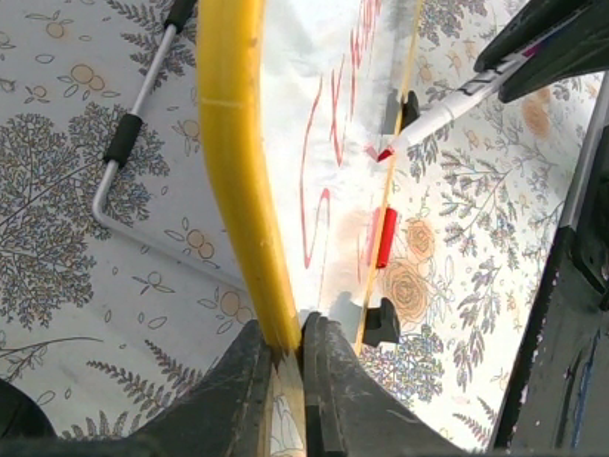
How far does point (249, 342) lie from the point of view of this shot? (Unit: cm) 11.8 cm
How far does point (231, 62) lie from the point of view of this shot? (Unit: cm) 7.4 cm
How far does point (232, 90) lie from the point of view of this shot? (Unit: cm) 7.5 cm
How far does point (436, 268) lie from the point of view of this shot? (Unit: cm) 42.5 cm
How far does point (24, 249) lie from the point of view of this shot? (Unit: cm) 26.6 cm
